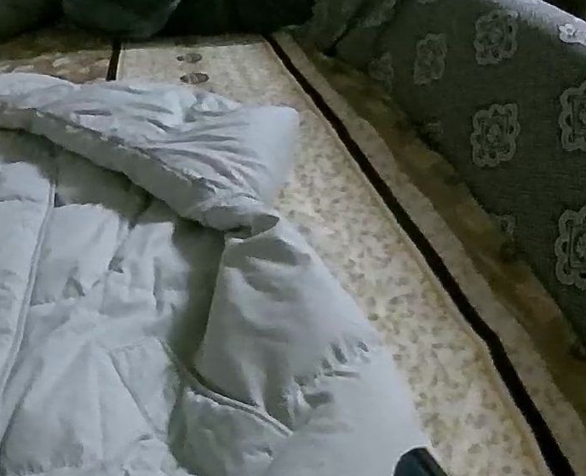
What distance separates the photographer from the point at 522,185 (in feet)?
1.650

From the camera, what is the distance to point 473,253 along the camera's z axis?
0.497 m

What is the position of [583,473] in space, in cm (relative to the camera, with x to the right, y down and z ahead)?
(21.8, 15.4, 30.7)

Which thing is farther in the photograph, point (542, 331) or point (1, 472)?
point (542, 331)

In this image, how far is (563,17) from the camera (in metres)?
0.527

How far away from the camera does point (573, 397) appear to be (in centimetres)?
36.1

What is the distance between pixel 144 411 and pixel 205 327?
0.086 m

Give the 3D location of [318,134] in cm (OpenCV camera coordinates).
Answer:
(3.6, -13.5, 68.4)

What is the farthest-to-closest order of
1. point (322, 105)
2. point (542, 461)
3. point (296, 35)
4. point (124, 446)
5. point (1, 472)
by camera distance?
point (296, 35) > point (322, 105) > point (542, 461) > point (124, 446) > point (1, 472)

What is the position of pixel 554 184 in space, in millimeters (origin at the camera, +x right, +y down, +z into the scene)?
(256, -57, 464)

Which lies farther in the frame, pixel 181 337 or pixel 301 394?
pixel 181 337

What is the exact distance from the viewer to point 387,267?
0.479m

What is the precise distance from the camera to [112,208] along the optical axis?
450mm

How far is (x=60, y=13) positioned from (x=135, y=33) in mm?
233

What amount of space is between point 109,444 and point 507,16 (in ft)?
1.962

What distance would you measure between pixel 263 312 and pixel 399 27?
59.4 cm

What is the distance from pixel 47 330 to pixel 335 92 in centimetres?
59.8

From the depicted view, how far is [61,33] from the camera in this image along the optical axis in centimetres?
100.0

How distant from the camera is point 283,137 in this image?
1.747ft

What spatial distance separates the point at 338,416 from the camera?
245 mm

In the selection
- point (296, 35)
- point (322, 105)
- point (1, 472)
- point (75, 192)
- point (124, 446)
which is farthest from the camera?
point (296, 35)

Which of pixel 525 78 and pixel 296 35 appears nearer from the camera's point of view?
pixel 525 78

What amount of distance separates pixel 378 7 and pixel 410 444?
728mm
